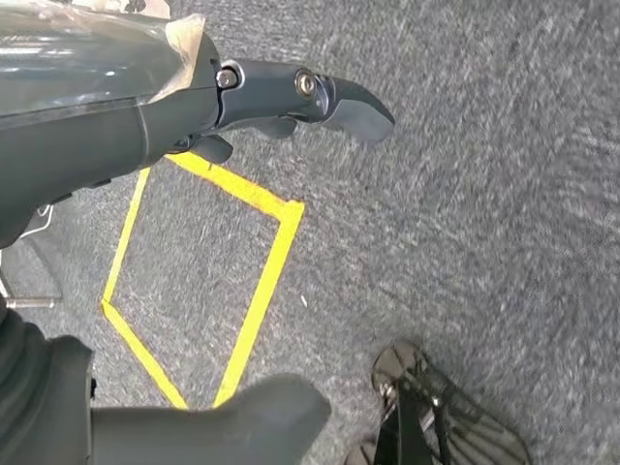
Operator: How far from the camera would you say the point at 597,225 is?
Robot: Roughly 19.1 in.
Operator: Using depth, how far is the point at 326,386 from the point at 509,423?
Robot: Roughly 10.4 in.
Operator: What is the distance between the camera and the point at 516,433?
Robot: Roughly 20.3 in.
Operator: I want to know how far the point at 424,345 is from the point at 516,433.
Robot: Roughly 5.7 in.
